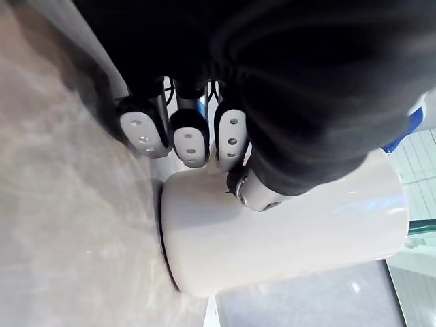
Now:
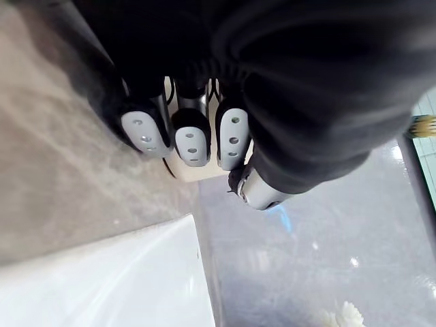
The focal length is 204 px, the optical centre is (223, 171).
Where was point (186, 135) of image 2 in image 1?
moved
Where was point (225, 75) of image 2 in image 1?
on the gripper
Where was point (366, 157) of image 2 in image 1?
on the gripper
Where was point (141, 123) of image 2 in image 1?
moved
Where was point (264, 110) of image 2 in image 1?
on the gripper
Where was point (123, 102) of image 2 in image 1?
on the gripper
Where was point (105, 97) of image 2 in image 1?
on the gripper
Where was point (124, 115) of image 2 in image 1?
on the gripper
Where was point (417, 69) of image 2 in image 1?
on the gripper
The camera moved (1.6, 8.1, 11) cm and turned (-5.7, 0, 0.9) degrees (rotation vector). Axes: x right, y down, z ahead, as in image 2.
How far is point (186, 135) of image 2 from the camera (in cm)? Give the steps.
Match in image 1: it moved, so can't triangulate
Depth ≈ 9.7 cm
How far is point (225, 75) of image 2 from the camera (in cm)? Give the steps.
Match in image 1: it moves with the camera, so can't triangulate
Depth ≈ 7.0 cm
